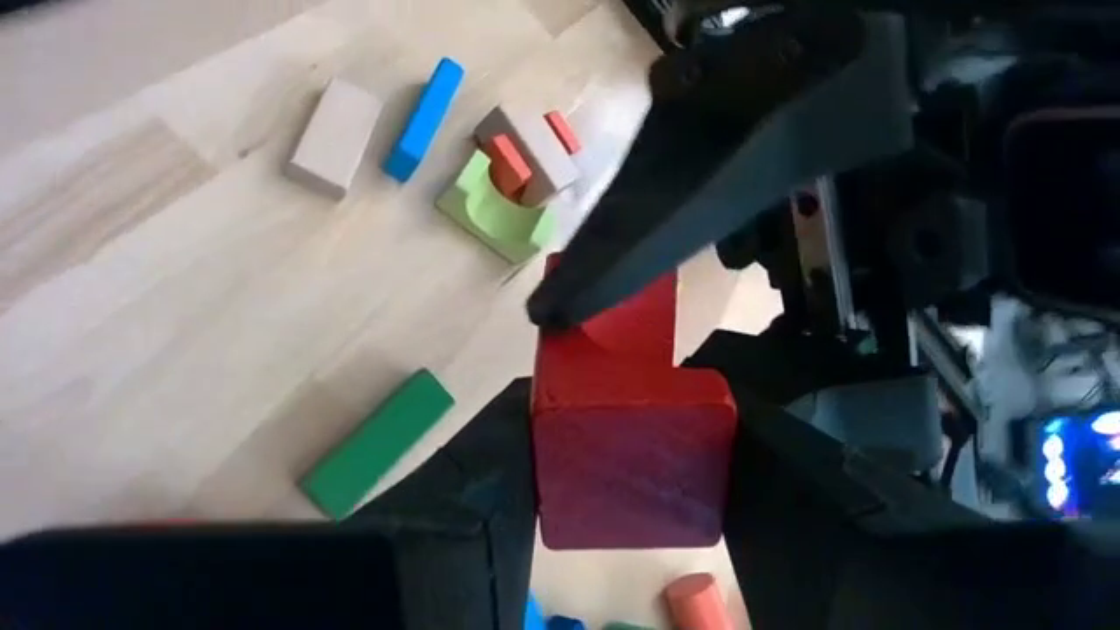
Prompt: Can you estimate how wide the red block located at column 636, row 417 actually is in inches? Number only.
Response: 1.2

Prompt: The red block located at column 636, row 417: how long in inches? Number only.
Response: 1.7

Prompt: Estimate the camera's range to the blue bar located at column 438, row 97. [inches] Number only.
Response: 12.4

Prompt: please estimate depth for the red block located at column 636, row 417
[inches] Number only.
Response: 3.3

